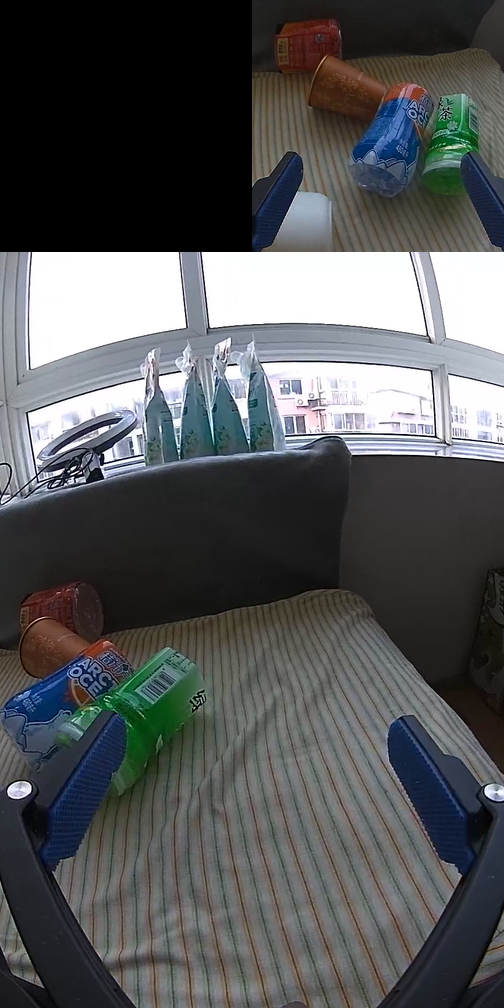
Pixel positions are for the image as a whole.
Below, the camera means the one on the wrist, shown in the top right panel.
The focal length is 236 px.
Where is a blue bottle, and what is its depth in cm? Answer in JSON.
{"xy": [394, 139], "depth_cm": 22.1}
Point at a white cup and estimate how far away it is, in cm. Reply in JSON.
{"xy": [303, 234], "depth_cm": 13.9}
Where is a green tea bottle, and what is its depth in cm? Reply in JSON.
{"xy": [451, 143], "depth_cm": 23.1}
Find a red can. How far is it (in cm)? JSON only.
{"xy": [310, 45], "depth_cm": 31.3}
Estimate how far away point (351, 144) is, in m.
0.28
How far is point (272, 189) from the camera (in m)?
0.08
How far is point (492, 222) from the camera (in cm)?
7.5
